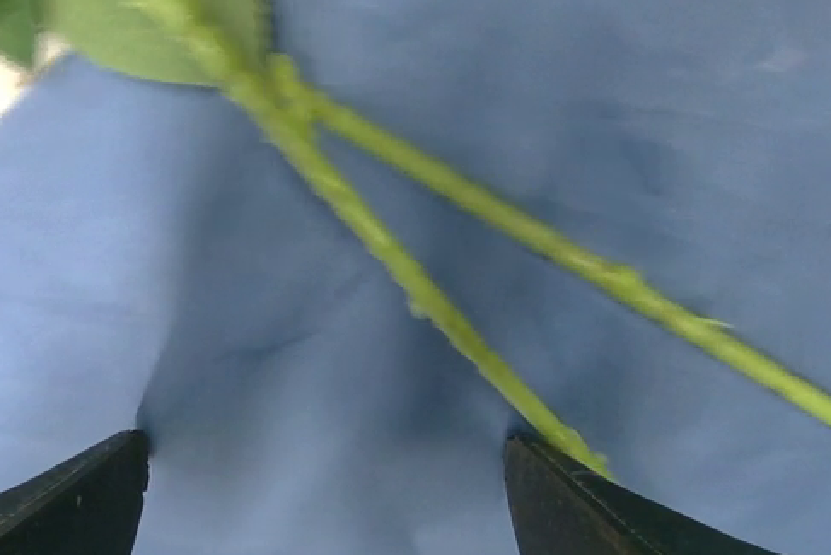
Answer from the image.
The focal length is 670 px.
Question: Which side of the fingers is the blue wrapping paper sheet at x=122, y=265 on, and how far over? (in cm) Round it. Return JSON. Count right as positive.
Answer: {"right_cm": -4}

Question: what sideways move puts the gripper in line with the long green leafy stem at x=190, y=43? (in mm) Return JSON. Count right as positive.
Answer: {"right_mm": -23}

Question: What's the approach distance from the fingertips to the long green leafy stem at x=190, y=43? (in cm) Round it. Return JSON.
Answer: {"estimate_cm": 4}

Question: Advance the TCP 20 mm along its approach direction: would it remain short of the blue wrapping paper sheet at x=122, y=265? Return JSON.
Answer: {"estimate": true}

